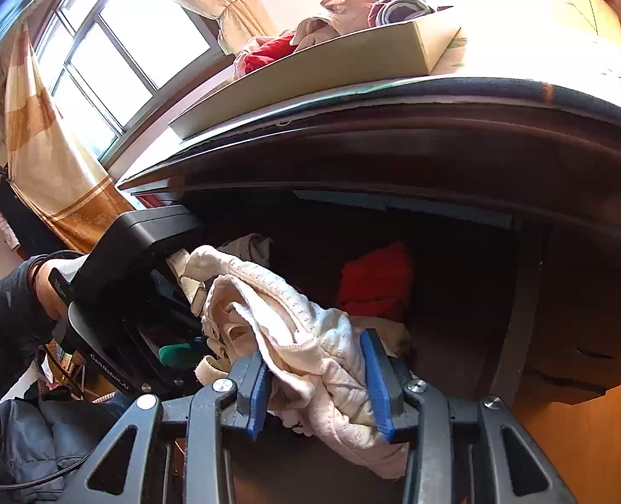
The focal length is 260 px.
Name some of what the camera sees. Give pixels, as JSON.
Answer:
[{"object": "open dark wood drawer", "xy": [523, 298]}]

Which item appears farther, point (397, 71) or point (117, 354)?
point (117, 354)

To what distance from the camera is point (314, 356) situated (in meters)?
0.089

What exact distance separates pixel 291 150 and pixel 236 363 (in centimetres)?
10.8

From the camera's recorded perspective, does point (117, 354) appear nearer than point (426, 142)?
No

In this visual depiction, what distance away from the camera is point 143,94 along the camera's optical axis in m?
1.241

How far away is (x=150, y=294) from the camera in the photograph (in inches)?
5.22

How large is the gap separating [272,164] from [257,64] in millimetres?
204

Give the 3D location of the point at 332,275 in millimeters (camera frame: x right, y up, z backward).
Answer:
(20, -22, -235)

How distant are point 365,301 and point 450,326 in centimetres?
6.6

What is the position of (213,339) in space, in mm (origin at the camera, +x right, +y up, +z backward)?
(-47, -41, -114)

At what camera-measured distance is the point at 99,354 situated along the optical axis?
0.112m

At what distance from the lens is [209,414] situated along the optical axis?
0.197 feet

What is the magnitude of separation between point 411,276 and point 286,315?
0.122 metres

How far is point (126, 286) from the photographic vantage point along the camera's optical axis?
118 mm

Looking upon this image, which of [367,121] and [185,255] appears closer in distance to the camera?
[367,121]

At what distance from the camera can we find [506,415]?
5.1 cm

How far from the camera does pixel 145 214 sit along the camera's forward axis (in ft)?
0.367
